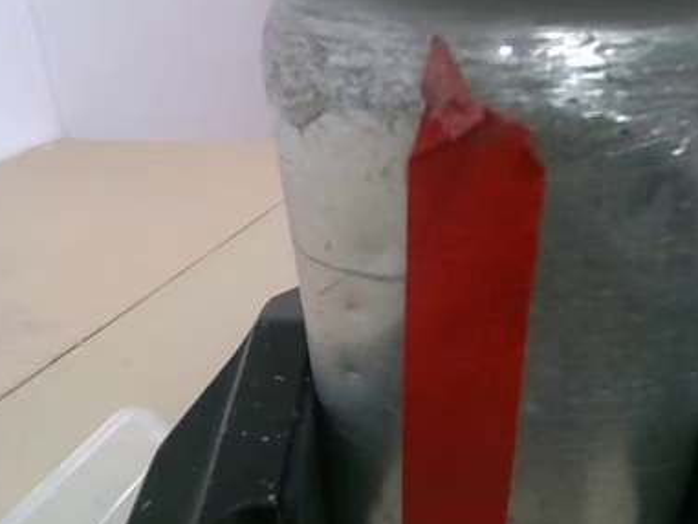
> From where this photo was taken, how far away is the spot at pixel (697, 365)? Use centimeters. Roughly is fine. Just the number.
6
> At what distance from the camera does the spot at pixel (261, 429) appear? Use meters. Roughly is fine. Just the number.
0.07
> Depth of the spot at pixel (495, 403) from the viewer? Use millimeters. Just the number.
60
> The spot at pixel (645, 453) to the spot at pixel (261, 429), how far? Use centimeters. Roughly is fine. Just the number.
3
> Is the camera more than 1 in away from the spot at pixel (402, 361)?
yes
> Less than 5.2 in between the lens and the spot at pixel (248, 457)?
yes
